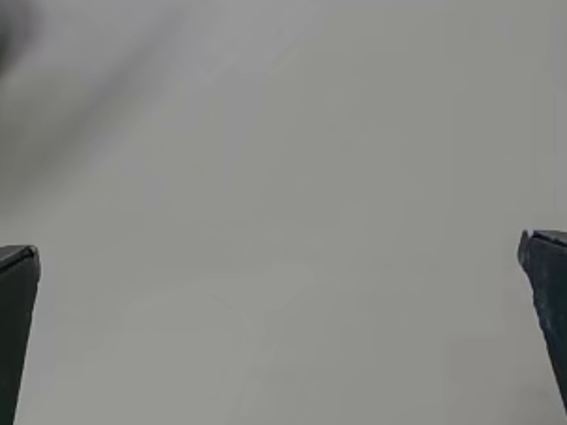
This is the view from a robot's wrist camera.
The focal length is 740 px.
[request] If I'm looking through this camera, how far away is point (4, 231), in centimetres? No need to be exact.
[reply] 26 centimetres
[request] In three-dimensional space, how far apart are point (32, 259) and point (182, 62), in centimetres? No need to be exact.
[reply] 21 centimetres
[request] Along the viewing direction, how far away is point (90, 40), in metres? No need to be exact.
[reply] 0.33 metres
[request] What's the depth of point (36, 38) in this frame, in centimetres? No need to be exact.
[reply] 35 centimetres
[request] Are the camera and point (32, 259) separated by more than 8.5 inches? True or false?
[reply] False
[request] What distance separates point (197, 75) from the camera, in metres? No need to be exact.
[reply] 0.28 metres
